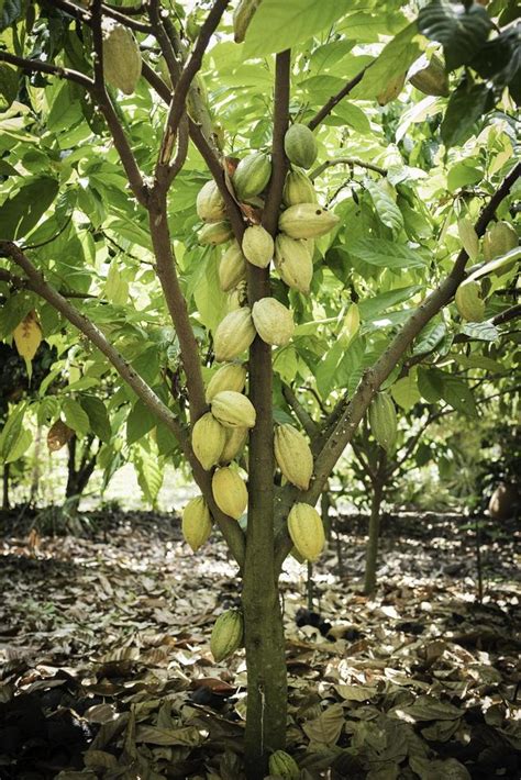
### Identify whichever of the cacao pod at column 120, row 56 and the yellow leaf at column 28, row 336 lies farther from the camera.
The yellow leaf

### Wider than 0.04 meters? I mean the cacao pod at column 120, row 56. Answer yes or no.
Yes

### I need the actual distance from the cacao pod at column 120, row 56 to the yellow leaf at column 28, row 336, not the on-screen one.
1.0 meters

